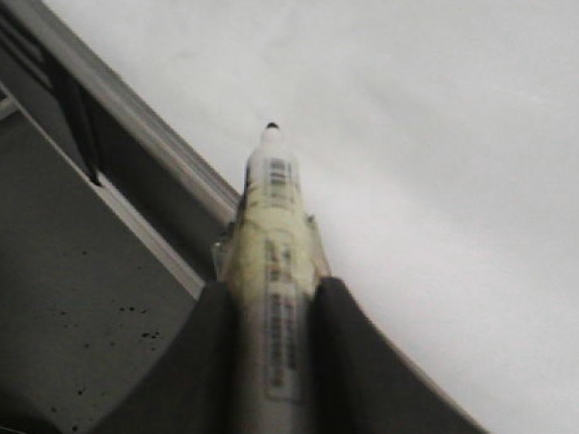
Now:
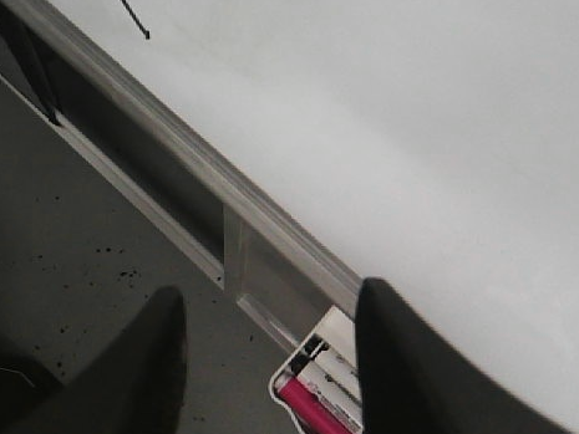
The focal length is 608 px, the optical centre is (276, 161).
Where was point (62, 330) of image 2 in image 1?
[80, 392]
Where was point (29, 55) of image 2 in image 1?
[80, 118]
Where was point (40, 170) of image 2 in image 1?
[69, 224]
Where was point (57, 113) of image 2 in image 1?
[99, 174]
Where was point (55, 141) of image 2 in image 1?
[90, 198]
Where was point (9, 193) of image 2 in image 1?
[37, 246]
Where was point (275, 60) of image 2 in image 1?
[364, 158]
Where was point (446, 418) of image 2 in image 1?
on the gripper
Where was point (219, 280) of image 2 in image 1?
hidden
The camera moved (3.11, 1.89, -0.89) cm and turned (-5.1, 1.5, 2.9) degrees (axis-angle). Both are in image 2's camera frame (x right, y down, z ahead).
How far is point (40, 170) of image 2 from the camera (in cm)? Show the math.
Match in image 1: (69, 224)
Lens distortion: small
Corrected for the turn = (69, 224) rotated by (5.1, -1.5, -2.9) degrees = (54, 181)
Shift in x = 54 - 40 = 14 px
Pixels from centre = 54 - 276 = -222 px
Depth = (focal length * move right - pixels from centre * move ahead) / shift = (608 * 3.11 - (-222) * (-0.89)) / 14 = (1890.88 - 197.58) / 14 = 1693.3 / 14 = 121.0 cm
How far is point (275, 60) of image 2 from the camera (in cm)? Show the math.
Match in image 1: (364, 158)
Lens distortion: small
Corrected for the turn = (364, 158) rotated by (5.1, -1.5, -2.9) degrees = (347, 100)
Shift in x = 347 - 275 = 72 px
Pixels from centre = 347 - 276 = 71 px
Depth = (focal length * move right - pixels from centre * move ahead) / shift = (608 * 3.11 - 71 * (-0.89)) / 72 = (1890.88 - (-63.19)) / 72 = 1954.07 / 72 = 27.1 cm
